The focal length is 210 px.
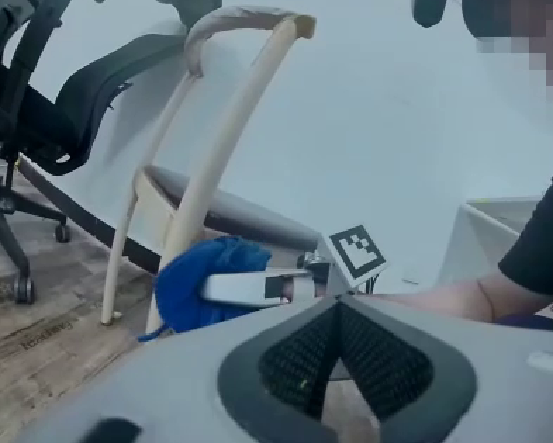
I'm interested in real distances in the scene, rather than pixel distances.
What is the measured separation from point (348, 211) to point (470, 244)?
0.650 m

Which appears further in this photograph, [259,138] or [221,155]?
[259,138]

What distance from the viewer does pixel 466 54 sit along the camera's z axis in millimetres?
645

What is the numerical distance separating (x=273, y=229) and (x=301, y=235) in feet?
0.201

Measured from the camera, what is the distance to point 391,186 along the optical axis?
2.483 feet

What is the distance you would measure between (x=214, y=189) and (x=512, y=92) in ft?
5.474

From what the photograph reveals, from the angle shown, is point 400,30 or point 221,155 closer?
point 221,155

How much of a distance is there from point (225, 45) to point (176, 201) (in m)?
0.925

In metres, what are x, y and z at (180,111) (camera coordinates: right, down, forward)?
(-0.414, -0.436, 0.813)

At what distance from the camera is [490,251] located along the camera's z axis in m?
0.737

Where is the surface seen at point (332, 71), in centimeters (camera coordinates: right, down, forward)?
(21.0, -63.5, 74.2)

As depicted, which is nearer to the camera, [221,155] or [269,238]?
[221,155]

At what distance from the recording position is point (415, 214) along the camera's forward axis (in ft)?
2.483

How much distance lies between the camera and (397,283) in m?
0.784

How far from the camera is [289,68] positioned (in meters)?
0.760

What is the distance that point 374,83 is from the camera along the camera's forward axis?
726 millimetres

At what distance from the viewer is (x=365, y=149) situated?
29.76 inches

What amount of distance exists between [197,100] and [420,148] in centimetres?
96.6

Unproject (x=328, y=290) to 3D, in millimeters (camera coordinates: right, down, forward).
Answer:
(50, 70, 206)

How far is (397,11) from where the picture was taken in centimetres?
66.9

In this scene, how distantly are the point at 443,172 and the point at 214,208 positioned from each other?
3.127ft
